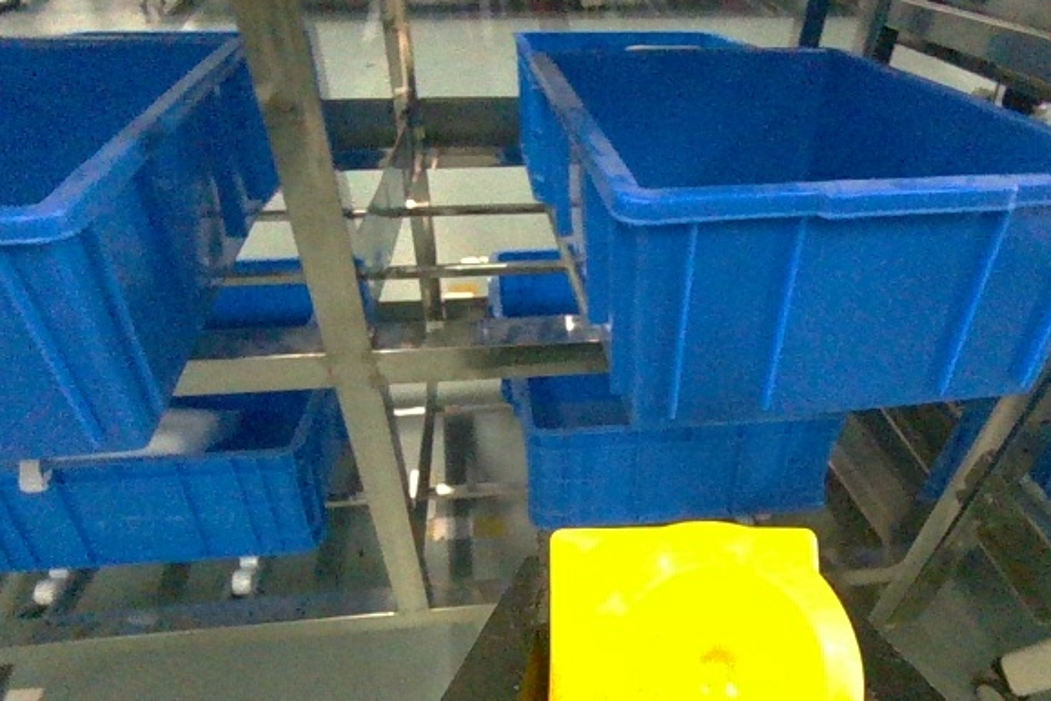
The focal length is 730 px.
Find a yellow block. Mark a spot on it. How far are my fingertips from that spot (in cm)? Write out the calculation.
Where the fingertips would meet: at (657, 587), depth ≈ 10.0 cm
Yellow block: at (699, 687), depth ≈ 6.4 cm
Ahead = object depth - fingertip depth = 6.4 - 10.0 = -3.6 cm
Right of the fingertips ≈ 0.1 cm
Down from the fingertips ≈ 0.1 cm
Total distance = √(ahead² + right² + down²) = √((-3.6)² + 0.1² + 0.1²) = 3.6 cm
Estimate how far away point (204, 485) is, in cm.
88.2
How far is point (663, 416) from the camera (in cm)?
50.7
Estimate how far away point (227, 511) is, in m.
0.91
